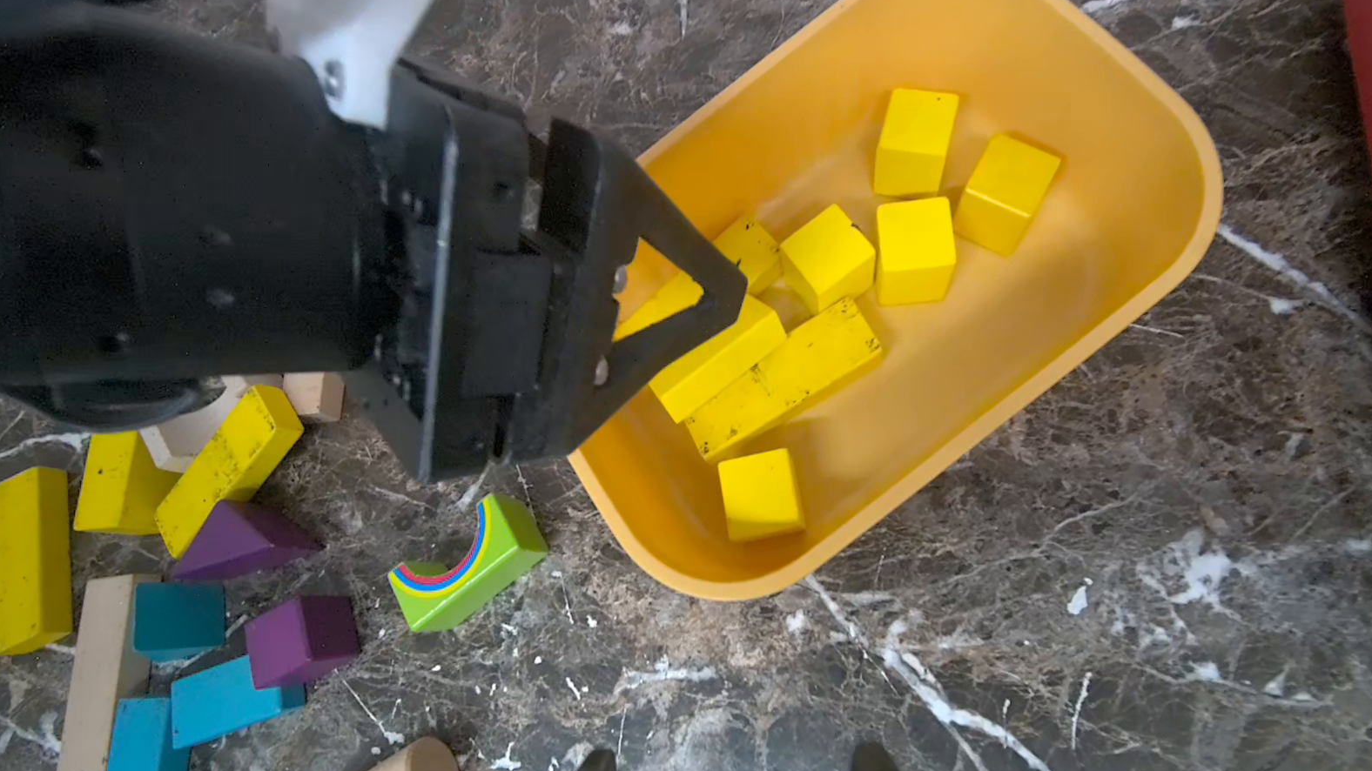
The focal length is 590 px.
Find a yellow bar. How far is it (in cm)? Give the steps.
Position in the image: (234, 463)
Endpoints: (168, 548), (287, 397)
Size in the image = √((287 − 168)² + (548 − 397)²) = 192 px
Actual size ≈ 9.6 cm
Distance = focal length × actual size / size in the image = 590 × 9.6 / 192 = 29.5 cm
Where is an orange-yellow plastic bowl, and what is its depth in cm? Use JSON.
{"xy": [959, 24], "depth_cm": 24.7}
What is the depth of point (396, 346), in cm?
11.9
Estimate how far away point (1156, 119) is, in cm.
21.1
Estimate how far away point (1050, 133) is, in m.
0.251
